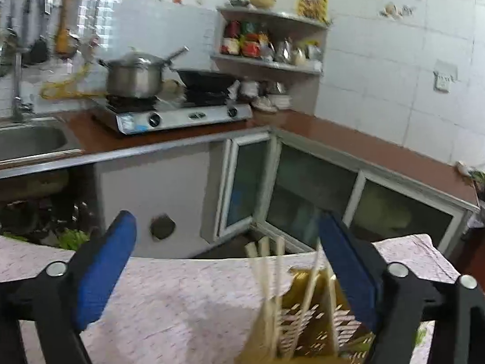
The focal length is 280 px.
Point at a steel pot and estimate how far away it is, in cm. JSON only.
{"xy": [133, 75], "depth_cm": 101.2}
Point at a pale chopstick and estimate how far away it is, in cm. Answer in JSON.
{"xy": [311, 288], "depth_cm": 23.1}
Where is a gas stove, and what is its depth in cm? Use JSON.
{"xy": [123, 115], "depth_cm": 92.3}
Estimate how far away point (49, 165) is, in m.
0.687
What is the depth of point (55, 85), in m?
1.075
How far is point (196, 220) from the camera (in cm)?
137.4
